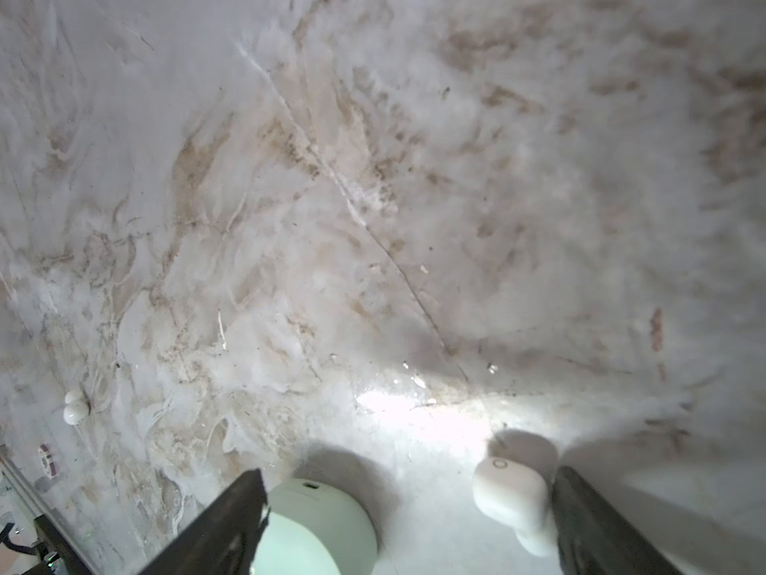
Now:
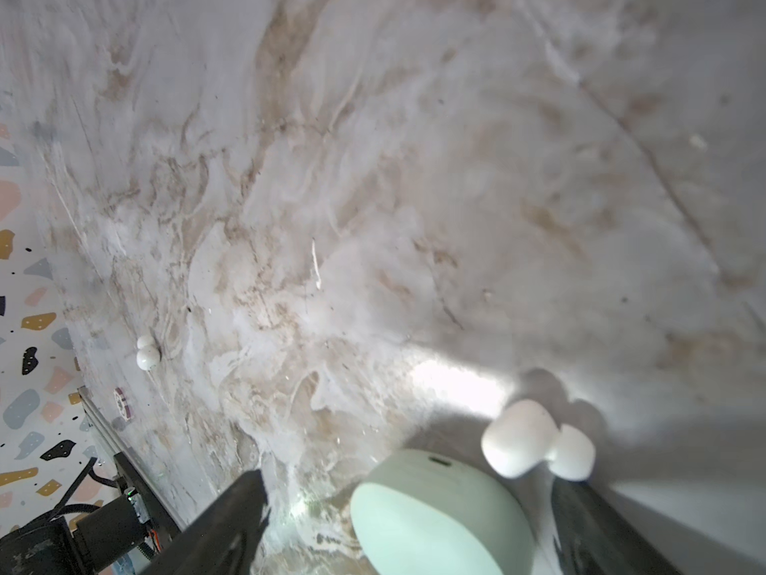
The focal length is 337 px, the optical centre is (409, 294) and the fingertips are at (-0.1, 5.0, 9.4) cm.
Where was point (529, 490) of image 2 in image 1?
[372, 502]
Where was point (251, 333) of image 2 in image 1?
[173, 387]
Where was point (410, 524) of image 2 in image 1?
[280, 537]
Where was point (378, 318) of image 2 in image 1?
[267, 373]
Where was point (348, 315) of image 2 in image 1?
[246, 371]
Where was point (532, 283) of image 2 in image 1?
[357, 350]
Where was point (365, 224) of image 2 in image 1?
[255, 302]
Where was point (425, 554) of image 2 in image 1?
[289, 560]
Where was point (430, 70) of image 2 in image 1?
[287, 203]
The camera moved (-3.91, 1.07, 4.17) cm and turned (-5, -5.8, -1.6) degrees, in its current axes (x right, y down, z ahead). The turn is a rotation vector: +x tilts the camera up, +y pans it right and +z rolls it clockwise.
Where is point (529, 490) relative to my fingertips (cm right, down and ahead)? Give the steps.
In image 1: (372, 502)
Lens distortion: small
Without the rotation = (372, 502) rotated by (5, 5.8, 1.6) degrees = (402, 462)
Disparity in x = 402 - 529 = -127 px
Pixels from centre = 402 - 409 = -7 px
Depth = (focal length * move right - pixels from centre * move ahead) / disparity = (337 * (-3.91) - (-7) * 4.17) / (-127) = (-1317.67 - (-29.19)) / (-127) = -1288.48 / (-127) = 10.1 cm
Right of the camera ≈ 3.6 cm
Down from the camera ≈ 5.5 cm
Offset = (right, down, depth) - fingertips = (3.6, 5.5, 10.1) - (-0.1, 5.0, 9.4) = (3.7, 0.5, 0.7) cm
Is that point where the fingertips would close? maybe
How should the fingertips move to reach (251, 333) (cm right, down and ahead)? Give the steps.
In image 1: (173, 387)
Lens distortion: small
Without the rotation = (173, 387) rotated by (5, 5.8, 1.6) degrees = (222, 346)
Disparity in x = 222 - 251 = -29 px
Pixels from centre = 222 - 409 = -187 px
Depth = (focal length * move right - pixels from centre * move ahead) / disparity = (337 * (-3.91) - (-187) * 4.17) / (-29) = (-1317.67 - (-779.79)) / (-29) = -537.88 / (-29) = 18.5 cm
Right of the camera ≈ -8.7 cm
Down from the camera ≈ 2.0 cm
Offset = (right, down, depth) - fingertips = (-8.7, 2.0, 18.5) - (-0.1, 5.0, 9.4) = (-8.6, -3.0, 9.1) cm
Is that point where the fingertips would close? no
